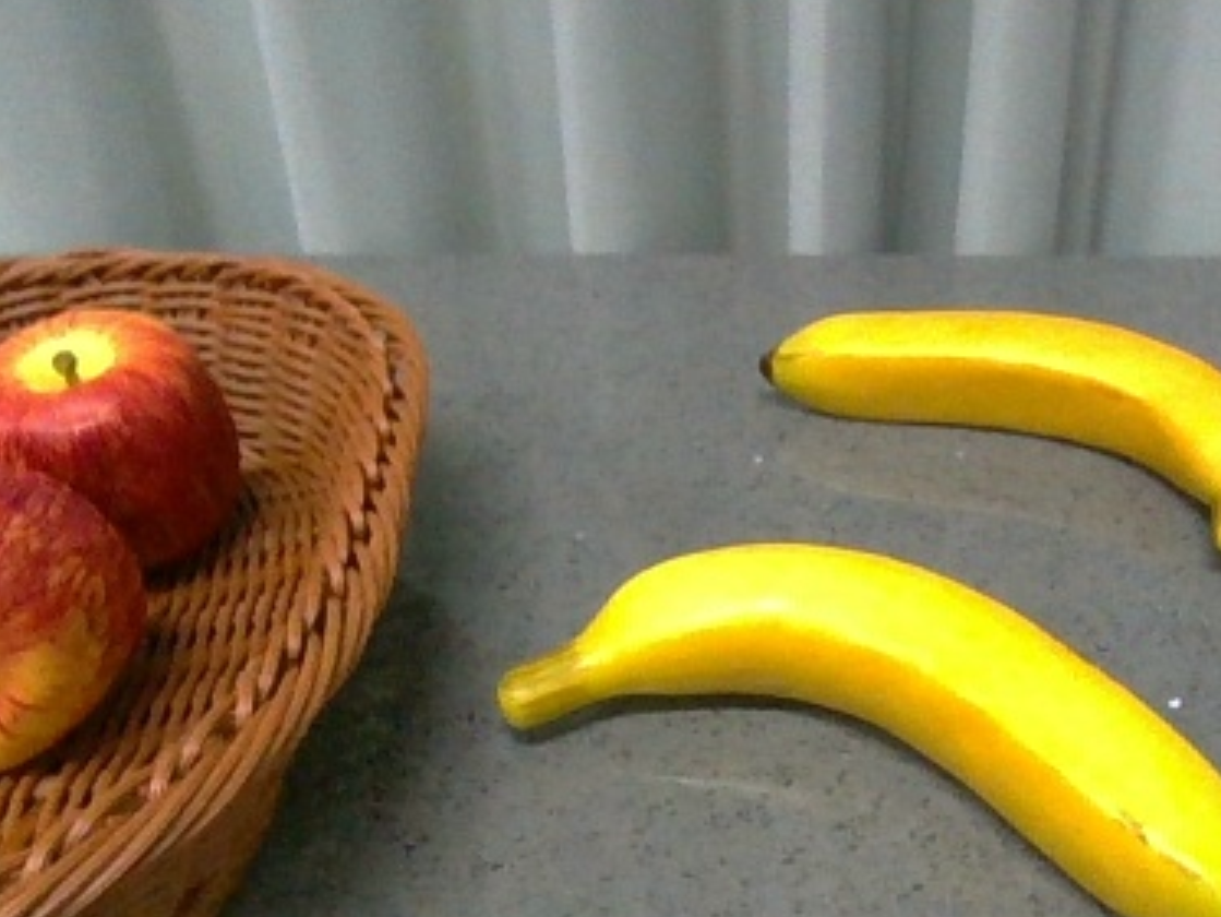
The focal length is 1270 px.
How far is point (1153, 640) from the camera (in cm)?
37.3
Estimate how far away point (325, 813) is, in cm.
32.1
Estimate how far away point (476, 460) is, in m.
0.461
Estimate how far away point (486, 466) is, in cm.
45.8
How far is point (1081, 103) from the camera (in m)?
0.648
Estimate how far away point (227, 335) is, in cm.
43.8
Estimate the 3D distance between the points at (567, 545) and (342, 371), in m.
0.090
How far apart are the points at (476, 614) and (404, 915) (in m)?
0.118
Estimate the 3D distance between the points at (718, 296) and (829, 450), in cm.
15.4
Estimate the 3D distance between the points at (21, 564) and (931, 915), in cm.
22.1
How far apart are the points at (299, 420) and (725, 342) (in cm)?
19.1
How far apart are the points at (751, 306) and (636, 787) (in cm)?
31.0
